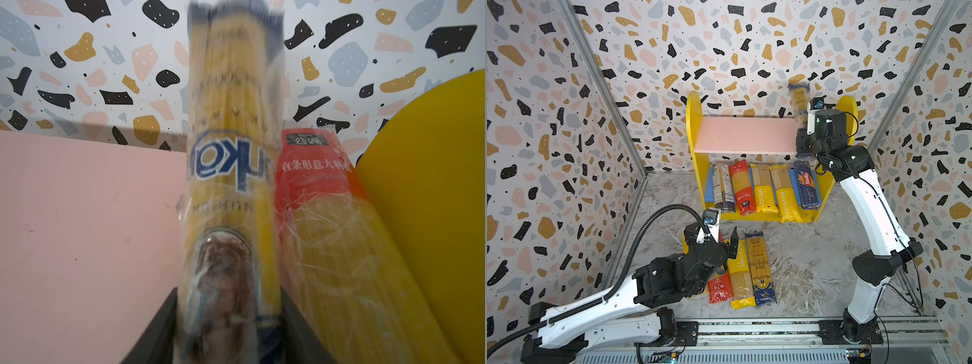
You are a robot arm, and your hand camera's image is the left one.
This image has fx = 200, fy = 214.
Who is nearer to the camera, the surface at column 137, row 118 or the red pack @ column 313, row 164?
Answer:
The red pack @ column 313, row 164
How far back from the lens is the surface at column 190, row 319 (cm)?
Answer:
7.0 cm
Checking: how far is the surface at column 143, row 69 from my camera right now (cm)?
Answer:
31.8 cm
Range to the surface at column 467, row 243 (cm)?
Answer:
11.9 cm
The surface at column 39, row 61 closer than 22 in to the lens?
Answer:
Yes
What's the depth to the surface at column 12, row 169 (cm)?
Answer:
18.2 cm
